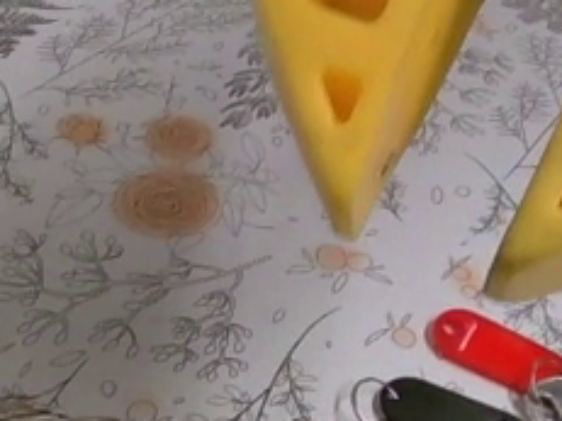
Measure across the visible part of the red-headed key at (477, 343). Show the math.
Physical size ≈ 4.2 cm
Opposite edges: (433, 323), (553, 378)
Size in pixels = √((553 − 433)² + (378 − 323)²) = 132 px
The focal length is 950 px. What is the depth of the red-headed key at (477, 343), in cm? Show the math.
Depth = focal length × physical size / size in pixels = 950 × 4.2 / 132 = 30.2 cm
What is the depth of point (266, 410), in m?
0.29
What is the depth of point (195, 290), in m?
0.32
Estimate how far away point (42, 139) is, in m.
0.38
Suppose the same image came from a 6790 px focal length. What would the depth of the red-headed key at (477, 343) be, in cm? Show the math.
Depth = focal length × physical size / size in pixels = 6790 × 4.2 / 132 = 216.0 cm
